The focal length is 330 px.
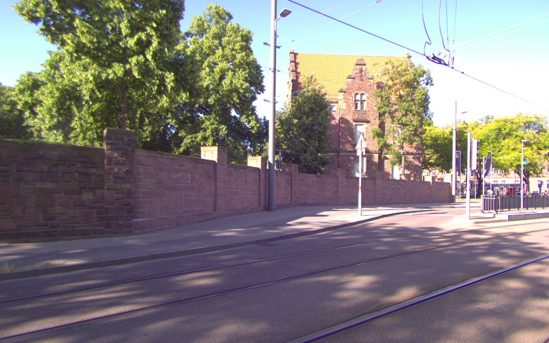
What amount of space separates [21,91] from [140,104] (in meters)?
5.75

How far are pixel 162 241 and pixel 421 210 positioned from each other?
17.6m

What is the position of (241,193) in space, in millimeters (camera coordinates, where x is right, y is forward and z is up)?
(-1492, 14973, -945)

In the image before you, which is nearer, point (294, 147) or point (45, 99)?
point (45, 99)

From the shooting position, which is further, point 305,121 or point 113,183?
point 305,121

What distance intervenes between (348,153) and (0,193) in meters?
39.4

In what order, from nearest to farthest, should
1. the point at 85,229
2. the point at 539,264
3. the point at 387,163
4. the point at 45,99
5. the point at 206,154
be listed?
1. the point at 539,264
2. the point at 85,229
3. the point at 206,154
4. the point at 45,99
5. the point at 387,163

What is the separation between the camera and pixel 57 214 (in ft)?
26.9

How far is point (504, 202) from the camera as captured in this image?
2170 centimetres

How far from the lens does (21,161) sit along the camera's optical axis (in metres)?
7.86

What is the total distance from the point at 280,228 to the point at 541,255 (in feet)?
21.7

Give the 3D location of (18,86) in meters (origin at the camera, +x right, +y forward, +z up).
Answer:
(-12.67, 16.63, 4.05)

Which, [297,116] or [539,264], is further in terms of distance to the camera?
[297,116]

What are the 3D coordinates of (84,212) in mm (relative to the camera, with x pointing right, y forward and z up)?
(-4882, 8486, -1020)

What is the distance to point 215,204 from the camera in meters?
12.9

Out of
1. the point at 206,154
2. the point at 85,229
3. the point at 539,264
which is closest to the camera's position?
the point at 539,264

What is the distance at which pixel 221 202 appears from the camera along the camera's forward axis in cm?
1322

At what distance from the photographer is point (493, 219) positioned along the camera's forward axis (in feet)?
53.0

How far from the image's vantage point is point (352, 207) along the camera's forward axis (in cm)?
2031

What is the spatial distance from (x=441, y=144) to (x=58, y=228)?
207 ft

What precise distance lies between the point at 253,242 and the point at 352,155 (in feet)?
120

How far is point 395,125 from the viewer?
37.2 meters

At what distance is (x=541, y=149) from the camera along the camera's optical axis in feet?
151
